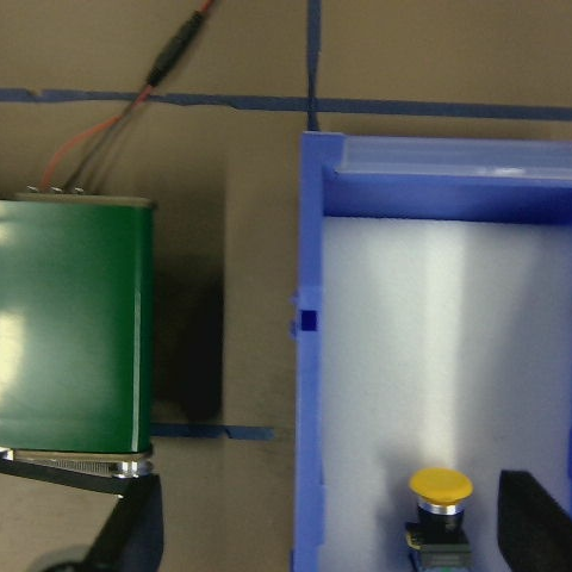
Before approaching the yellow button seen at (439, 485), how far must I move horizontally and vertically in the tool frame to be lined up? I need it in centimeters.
8.6 centimeters right, 9.2 centimeters down

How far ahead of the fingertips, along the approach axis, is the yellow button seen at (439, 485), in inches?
approximately 7.4 inches

